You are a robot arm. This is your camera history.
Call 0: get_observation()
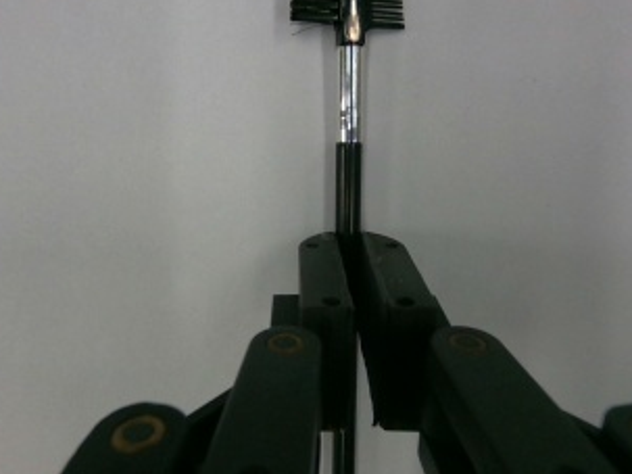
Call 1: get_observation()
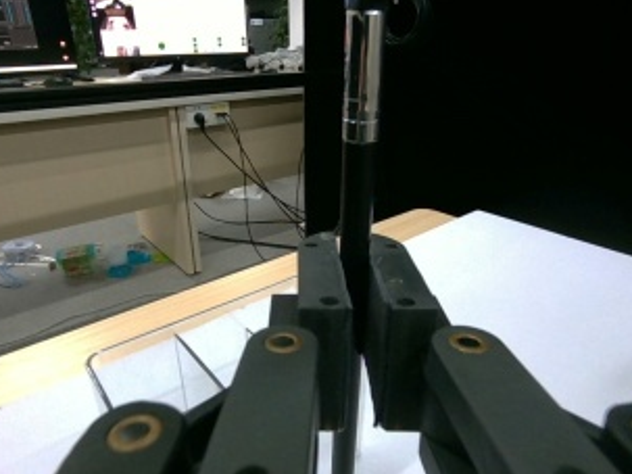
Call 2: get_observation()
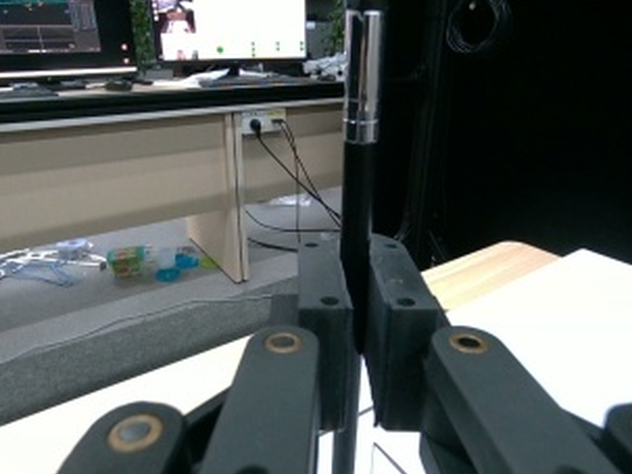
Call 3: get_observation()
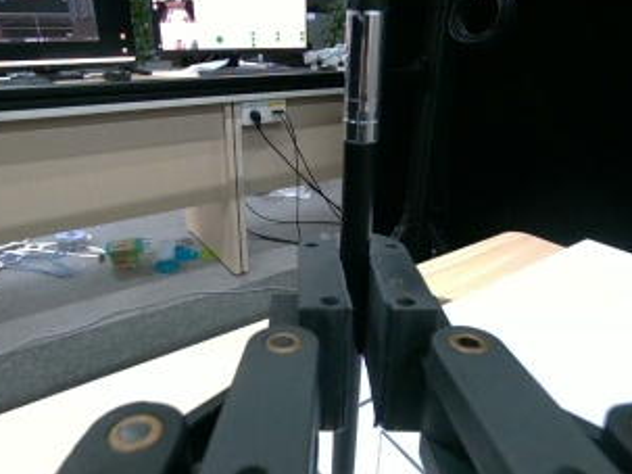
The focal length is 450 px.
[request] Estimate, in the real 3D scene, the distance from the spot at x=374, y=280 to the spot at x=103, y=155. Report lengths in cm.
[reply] 141.8 cm
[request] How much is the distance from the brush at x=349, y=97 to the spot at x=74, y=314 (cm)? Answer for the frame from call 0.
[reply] 8.4 cm
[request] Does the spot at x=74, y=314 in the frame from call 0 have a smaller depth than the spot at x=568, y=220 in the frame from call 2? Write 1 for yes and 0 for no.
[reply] 1
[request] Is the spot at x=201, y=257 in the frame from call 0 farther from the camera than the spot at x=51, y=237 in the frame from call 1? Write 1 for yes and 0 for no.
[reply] 0
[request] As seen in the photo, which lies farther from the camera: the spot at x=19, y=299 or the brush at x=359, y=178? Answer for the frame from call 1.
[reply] the spot at x=19, y=299
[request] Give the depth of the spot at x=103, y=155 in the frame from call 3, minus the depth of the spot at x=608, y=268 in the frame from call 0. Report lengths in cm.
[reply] 122.2 cm
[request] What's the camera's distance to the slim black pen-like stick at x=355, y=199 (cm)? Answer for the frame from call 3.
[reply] 9.6 cm
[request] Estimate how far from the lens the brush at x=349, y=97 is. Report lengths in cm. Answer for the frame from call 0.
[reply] 10.1 cm
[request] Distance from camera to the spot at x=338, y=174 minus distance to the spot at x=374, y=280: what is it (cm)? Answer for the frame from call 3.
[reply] 174.9 cm
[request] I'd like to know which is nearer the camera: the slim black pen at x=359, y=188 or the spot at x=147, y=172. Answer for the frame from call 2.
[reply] the slim black pen at x=359, y=188
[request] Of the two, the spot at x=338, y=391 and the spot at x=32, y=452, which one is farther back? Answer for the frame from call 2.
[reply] the spot at x=32, y=452
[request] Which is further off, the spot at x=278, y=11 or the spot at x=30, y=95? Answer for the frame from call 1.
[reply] the spot at x=278, y=11
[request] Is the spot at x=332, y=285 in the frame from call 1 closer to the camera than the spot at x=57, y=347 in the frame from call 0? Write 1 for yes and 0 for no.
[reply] 1
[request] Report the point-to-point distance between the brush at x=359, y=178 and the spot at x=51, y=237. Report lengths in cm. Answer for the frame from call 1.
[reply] 242.0 cm
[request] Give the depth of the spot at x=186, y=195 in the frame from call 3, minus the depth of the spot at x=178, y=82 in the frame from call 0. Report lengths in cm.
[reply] 143.6 cm
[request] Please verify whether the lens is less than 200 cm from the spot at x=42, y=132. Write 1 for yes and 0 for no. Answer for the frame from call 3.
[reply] 1
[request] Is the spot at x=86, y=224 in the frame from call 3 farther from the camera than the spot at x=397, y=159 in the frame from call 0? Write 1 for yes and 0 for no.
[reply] 1
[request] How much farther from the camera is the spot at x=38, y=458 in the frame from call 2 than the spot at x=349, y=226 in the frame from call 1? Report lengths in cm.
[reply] 20.4 cm
